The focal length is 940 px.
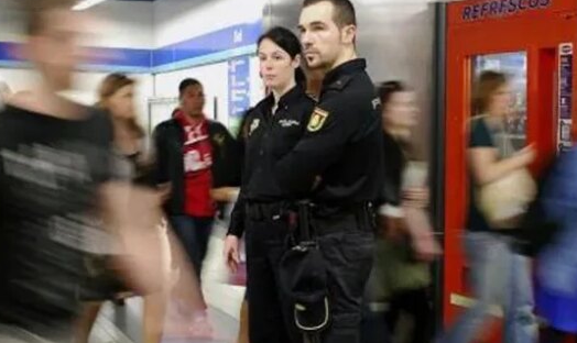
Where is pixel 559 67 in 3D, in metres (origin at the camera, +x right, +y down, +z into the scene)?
(1.25, -0.48, 4.33)

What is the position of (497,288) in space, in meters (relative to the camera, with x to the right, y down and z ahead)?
(0.90, 0.50, 4.03)

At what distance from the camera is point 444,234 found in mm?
5138

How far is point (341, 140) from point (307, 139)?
0.10 m

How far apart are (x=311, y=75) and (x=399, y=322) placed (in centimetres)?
158

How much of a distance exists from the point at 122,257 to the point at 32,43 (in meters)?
0.55

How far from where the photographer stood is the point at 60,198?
6.64 feet

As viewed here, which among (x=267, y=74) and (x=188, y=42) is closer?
(x=267, y=74)

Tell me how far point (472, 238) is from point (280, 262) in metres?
1.32

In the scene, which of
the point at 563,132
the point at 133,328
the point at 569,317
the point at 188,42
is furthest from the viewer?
the point at 188,42

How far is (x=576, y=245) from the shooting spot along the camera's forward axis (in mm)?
3423

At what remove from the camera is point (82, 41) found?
2113 millimetres

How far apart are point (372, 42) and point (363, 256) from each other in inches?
98.6

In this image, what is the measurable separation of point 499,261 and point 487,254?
0.07 m

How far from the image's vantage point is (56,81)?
6.71ft

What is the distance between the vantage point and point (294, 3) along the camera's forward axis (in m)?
5.42

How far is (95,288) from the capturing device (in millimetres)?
2233

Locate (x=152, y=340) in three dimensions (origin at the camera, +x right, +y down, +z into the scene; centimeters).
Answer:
(-66, 81, 448)

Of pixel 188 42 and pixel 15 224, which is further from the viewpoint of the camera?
pixel 188 42

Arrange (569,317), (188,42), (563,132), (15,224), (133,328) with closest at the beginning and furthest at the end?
1. (15,224)
2. (569,317)
3. (563,132)
4. (133,328)
5. (188,42)

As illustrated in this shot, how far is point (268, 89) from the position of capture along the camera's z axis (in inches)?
149

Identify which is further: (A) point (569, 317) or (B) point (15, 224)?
(A) point (569, 317)

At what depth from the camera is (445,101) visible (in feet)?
16.7
